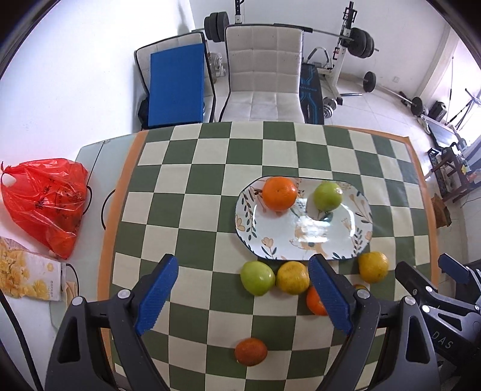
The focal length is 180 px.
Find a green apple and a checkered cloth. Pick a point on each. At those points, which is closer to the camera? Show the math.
Green apple: pixel (258, 277), depth ≈ 26.6 cm
Checkered cloth: pixel (191, 173), depth ≈ 39.2 cm
Comparison: 26.6 < 39.2
Closer: green apple
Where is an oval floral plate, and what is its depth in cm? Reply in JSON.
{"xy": [299, 232], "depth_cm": 32.5}
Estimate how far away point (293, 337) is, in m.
0.262
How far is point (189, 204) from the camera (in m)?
0.366
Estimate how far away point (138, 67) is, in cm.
69.9
